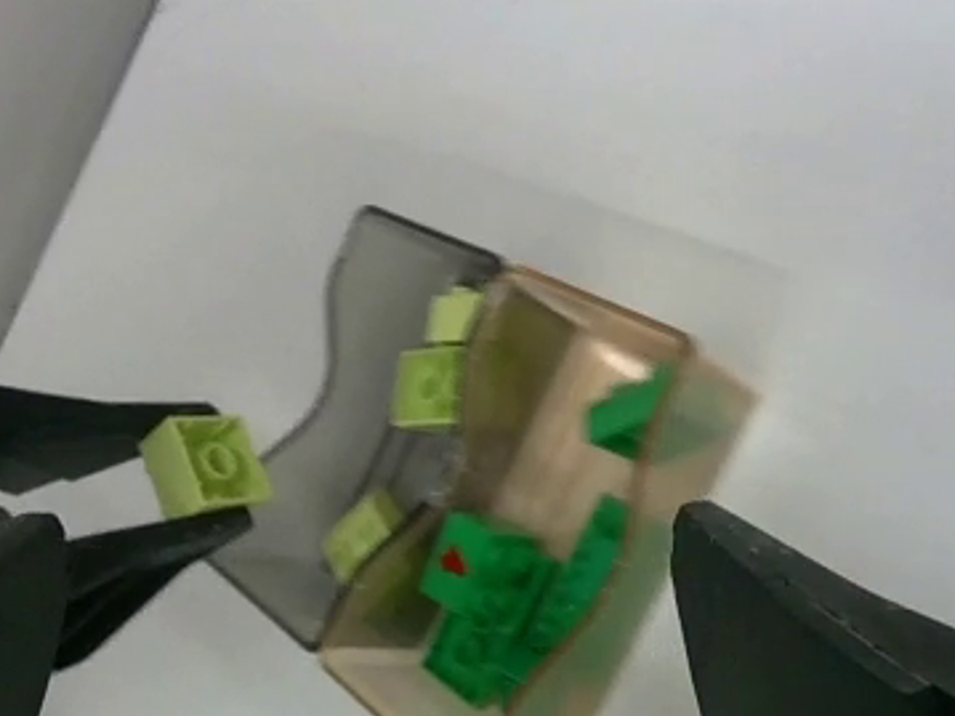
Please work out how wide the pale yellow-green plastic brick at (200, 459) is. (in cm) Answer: 4 cm
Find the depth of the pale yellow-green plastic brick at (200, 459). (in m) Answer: 0.33 m
